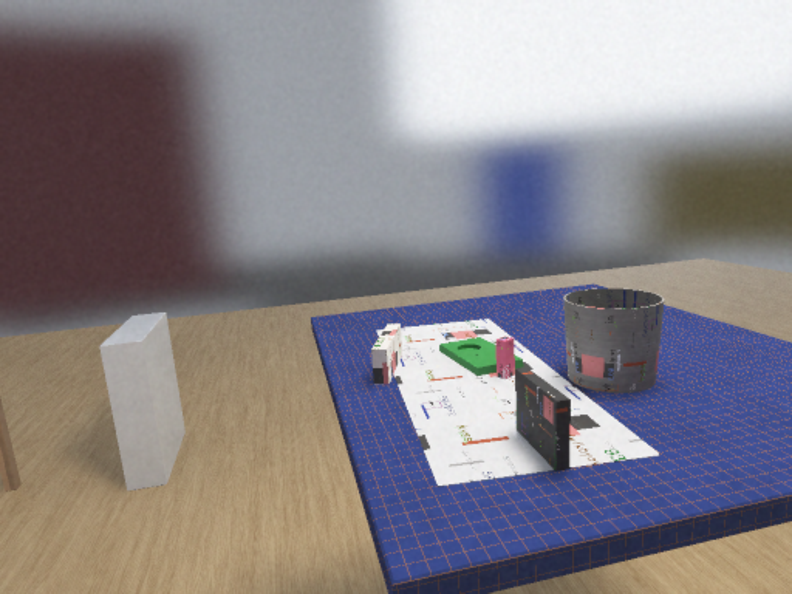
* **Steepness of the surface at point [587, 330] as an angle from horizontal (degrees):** 87°
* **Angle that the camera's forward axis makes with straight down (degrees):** 78°
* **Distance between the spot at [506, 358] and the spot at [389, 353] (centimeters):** 16.1 centimetres
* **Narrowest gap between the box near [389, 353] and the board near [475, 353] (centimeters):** 6.1 centimetres
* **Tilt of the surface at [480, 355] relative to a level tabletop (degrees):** 5°
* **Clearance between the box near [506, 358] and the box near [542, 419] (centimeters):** 14.7 centimetres
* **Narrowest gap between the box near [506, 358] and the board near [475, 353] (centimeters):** 0.9 centimetres
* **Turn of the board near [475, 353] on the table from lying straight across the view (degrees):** 70°
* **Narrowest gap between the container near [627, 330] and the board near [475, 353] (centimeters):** 6.3 centimetres
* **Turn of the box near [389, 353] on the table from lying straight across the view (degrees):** 81°
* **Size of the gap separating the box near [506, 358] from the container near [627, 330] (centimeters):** 6.7 centimetres
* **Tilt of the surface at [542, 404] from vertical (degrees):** 0°
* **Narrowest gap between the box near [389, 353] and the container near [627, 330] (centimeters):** 23.9 centimetres
